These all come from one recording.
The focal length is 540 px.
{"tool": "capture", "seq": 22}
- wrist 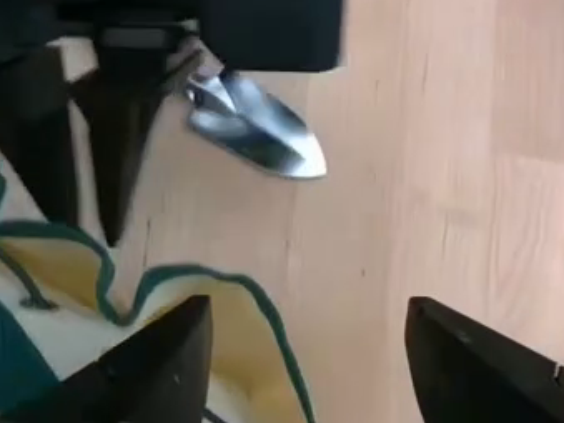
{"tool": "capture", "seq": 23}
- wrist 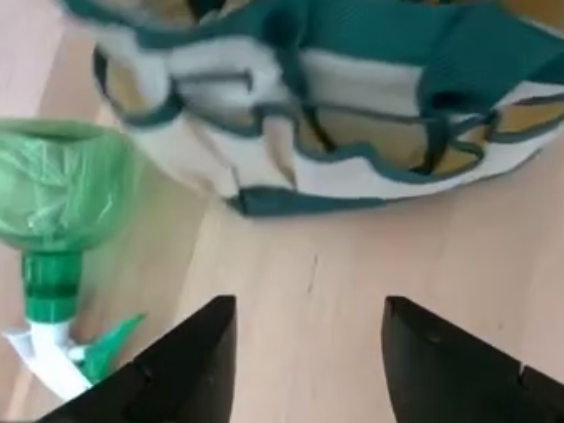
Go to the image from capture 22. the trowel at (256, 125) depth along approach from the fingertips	0.165 m
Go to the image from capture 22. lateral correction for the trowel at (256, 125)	left
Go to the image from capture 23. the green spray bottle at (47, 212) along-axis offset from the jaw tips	0.172 m
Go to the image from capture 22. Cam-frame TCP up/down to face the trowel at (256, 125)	up
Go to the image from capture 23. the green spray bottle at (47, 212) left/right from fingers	0.122 m left
